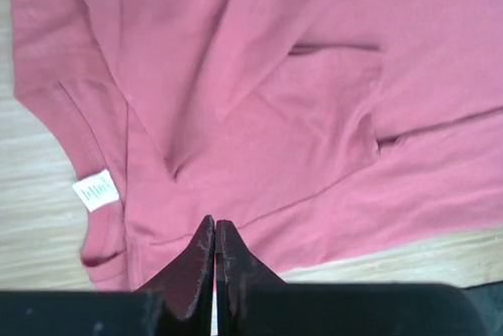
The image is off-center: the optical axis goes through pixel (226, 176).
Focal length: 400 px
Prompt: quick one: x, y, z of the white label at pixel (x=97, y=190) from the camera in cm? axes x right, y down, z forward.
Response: (-10.3, 1.1, 31.5)

